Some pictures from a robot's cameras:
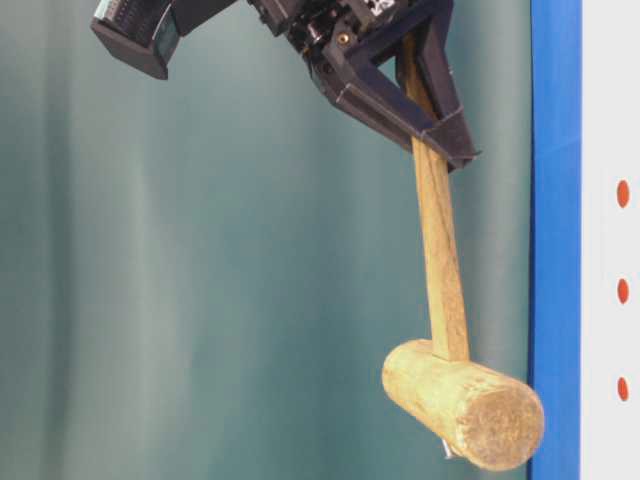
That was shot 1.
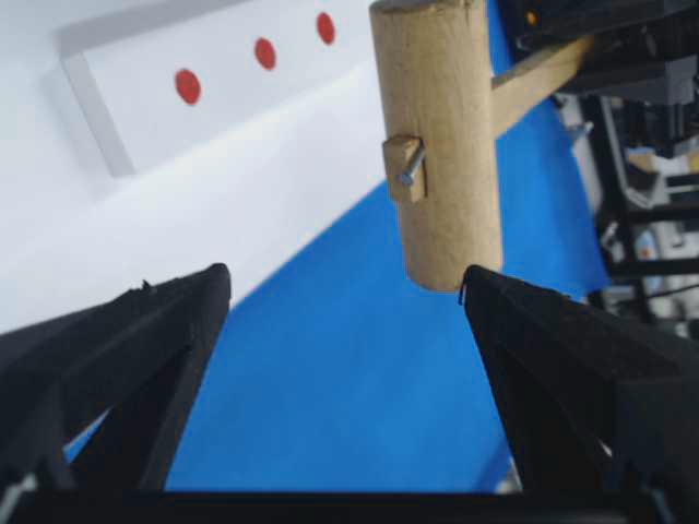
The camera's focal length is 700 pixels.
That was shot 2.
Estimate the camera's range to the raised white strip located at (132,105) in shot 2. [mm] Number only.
305
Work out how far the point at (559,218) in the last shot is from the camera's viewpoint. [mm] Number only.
760
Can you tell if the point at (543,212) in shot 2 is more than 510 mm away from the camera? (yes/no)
yes
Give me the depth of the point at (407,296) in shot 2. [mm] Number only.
514
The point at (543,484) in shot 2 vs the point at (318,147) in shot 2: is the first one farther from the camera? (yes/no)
no
